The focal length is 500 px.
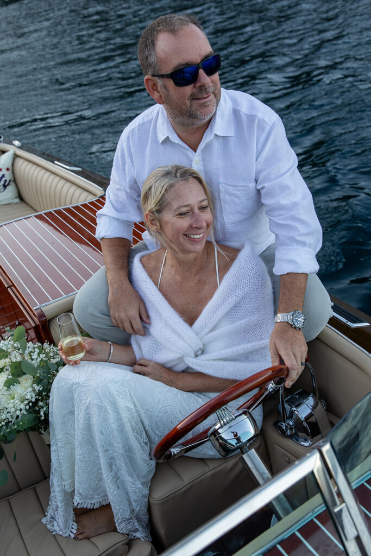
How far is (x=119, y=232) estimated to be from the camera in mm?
2152

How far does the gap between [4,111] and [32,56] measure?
2747mm

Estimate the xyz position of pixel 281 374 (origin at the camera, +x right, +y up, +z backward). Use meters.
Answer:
(0.25, -0.26, -1.34)

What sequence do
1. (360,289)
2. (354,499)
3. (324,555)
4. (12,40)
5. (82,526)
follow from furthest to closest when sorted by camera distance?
(12,40) → (360,289) → (82,526) → (324,555) → (354,499)

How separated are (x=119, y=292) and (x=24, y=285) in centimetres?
81

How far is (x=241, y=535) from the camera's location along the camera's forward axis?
105 centimetres

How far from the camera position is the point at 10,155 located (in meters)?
4.30

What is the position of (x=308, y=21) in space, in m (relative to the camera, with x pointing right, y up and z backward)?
(2.17, 4.53, -8.92)

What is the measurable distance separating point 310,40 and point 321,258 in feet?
18.7

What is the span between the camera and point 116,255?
2078mm

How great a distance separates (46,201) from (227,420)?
3.12 metres

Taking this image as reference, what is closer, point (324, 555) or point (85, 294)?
point (324, 555)

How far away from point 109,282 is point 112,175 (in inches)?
21.2

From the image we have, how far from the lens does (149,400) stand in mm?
1647

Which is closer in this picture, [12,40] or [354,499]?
[354,499]

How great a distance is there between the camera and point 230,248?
6.10ft

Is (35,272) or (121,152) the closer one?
(121,152)

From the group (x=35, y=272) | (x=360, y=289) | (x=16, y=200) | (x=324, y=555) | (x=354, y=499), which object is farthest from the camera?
(x=16, y=200)

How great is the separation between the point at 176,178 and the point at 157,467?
995 mm

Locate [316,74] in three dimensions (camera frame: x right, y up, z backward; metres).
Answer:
(1.79, 2.77, -6.88)

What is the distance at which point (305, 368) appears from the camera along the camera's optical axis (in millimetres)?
1926

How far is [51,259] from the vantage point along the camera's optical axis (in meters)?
2.74

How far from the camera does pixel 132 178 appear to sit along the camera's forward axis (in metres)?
2.12
